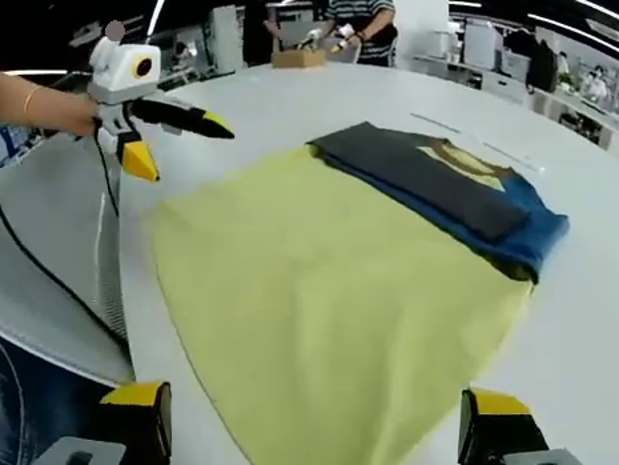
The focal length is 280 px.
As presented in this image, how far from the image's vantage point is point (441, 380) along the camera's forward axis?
14.0 cm

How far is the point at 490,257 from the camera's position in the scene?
20.9 centimetres

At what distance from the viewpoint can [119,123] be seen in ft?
0.77

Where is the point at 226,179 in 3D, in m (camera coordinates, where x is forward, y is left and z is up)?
(0.357, 0.108, 0.071)

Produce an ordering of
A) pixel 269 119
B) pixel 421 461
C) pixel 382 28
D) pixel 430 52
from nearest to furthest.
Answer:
1. pixel 421 461
2. pixel 269 119
3. pixel 382 28
4. pixel 430 52

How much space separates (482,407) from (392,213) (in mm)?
209

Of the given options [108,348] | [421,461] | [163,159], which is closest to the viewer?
[421,461]

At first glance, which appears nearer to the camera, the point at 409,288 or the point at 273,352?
the point at 273,352

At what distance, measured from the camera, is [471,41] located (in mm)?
1719

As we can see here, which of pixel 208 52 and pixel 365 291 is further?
pixel 208 52

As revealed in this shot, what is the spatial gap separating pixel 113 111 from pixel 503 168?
19.91 inches

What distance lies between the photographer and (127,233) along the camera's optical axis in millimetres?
302

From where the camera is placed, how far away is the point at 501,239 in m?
0.22

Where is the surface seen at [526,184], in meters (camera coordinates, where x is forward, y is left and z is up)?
(0.300, -0.297, 0.073)

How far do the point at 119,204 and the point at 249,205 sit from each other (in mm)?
241

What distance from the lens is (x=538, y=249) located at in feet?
0.65

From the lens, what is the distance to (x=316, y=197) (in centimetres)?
29.5

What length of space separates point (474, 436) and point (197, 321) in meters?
0.19

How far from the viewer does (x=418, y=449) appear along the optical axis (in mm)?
111

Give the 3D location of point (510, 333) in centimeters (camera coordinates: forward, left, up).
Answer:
(15.2, -14.2, -6.8)

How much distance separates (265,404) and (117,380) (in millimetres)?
115

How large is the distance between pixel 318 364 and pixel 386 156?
27.9 cm
